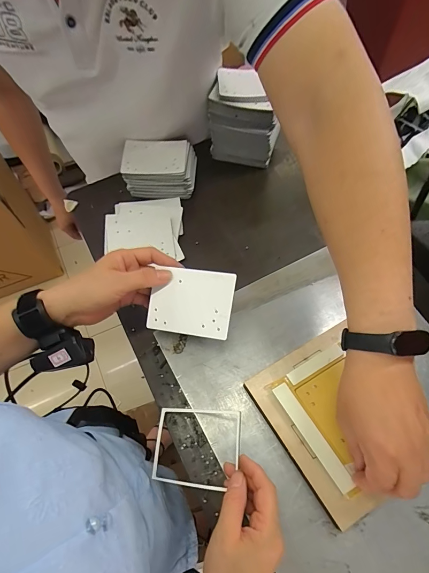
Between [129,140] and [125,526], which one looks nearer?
[125,526]

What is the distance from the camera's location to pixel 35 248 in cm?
140.8

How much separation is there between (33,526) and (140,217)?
44.2 cm

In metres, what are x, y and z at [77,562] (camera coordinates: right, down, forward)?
(-0.094, 0.188, 0.183)

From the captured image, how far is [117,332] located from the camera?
5.051 ft

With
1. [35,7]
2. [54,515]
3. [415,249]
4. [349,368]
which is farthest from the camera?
[415,249]

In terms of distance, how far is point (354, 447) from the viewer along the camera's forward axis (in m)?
0.278

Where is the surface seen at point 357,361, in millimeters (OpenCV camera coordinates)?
(128, 71, 270)

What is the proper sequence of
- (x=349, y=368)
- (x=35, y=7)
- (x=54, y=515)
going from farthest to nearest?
1. (x=35, y=7)
2. (x=349, y=368)
3. (x=54, y=515)

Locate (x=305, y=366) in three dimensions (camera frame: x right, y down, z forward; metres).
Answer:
(0.106, 0.098, 0.351)

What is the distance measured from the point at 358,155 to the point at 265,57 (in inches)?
5.85

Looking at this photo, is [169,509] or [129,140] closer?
[169,509]

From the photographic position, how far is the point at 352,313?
282 millimetres

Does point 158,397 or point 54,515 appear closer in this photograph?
point 54,515

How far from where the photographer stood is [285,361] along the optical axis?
36.5 cm

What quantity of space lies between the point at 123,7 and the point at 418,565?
70.1cm

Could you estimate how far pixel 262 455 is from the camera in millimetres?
326

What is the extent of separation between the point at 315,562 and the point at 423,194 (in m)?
0.657

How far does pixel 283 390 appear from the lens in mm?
337

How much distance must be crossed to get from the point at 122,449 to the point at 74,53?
1.820 ft

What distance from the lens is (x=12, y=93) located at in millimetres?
635

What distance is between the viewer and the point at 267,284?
0.444m

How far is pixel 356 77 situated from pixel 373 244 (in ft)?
0.479
